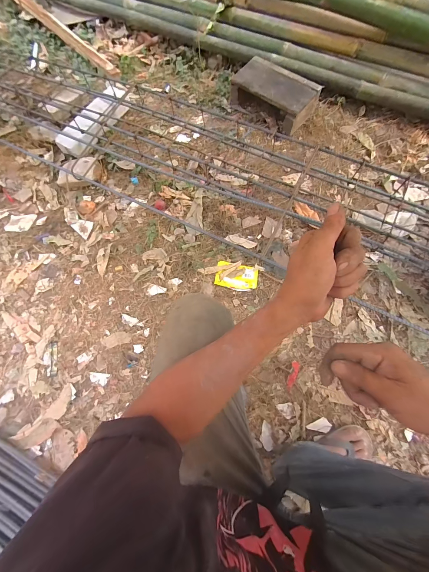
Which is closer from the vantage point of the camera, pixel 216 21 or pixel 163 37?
pixel 216 21

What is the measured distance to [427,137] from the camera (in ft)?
3.298

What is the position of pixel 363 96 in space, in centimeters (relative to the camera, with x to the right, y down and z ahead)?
(62.4, -79.5, 101.9)

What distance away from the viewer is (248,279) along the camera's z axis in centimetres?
85.8

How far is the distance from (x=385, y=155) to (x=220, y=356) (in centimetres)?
118.1

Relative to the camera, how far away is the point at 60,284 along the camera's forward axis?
876mm

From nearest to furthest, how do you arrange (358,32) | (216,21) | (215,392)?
(215,392) < (358,32) < (216,21)

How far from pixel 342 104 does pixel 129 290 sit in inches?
47.34

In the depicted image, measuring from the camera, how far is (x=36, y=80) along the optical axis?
3.883 feet

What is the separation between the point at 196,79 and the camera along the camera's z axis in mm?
1221

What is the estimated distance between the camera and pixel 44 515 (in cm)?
16.8

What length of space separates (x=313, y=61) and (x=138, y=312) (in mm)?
1280

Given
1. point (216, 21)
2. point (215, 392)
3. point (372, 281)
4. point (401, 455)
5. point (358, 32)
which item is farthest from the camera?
point (216, 21)

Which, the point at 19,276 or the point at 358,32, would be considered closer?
the point at 19,276

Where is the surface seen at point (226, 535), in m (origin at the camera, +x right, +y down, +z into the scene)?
(0.014, 0.286, 0.279)

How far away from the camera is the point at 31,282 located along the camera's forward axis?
2.887ft

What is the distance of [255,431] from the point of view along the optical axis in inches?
27.15

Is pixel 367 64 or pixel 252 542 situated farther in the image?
pixel 367 64

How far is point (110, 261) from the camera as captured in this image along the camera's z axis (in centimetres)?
89.6

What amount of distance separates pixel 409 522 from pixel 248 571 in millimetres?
325

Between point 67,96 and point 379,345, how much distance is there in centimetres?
150.1

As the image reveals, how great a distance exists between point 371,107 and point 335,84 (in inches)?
7.83

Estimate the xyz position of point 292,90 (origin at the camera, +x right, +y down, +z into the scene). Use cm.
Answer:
(32.3, -81.1, 100.9)
